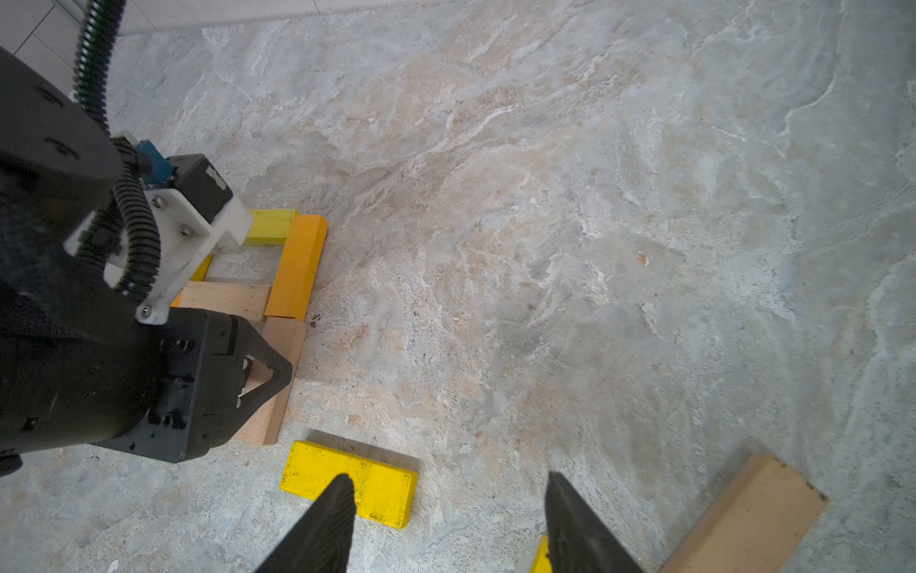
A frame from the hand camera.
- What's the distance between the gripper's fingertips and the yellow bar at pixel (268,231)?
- 29.0 centimetres
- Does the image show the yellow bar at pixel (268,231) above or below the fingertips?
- Above
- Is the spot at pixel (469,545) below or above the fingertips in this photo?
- Below
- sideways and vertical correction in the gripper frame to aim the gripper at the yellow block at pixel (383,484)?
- Left by 4.1 centimetres / down by 10.5 centimetres
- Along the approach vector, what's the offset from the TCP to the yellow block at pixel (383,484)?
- 7.7 centimetres
